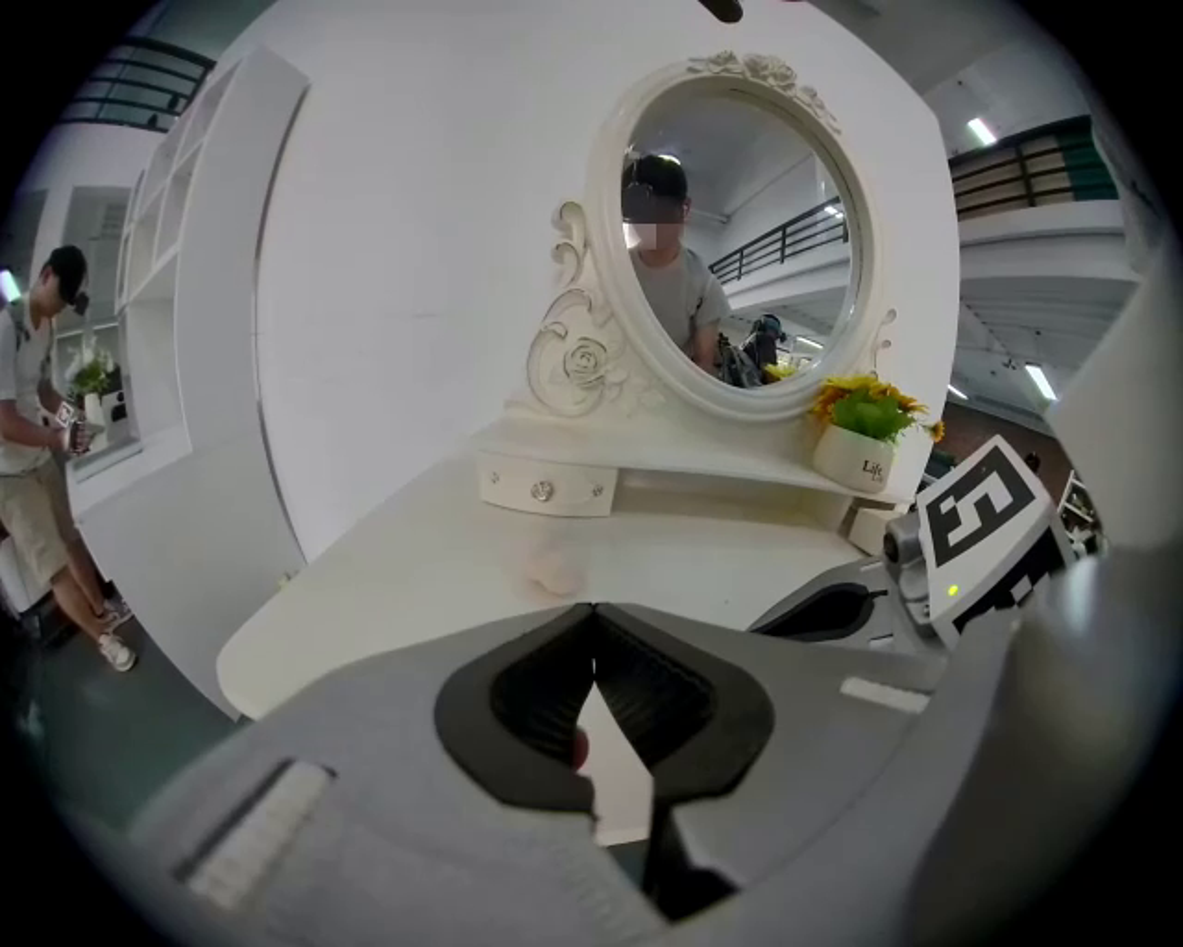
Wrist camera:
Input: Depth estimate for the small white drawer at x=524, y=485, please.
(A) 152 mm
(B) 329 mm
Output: (B)
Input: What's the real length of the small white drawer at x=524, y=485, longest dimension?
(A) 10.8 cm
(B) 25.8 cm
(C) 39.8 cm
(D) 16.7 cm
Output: (D)
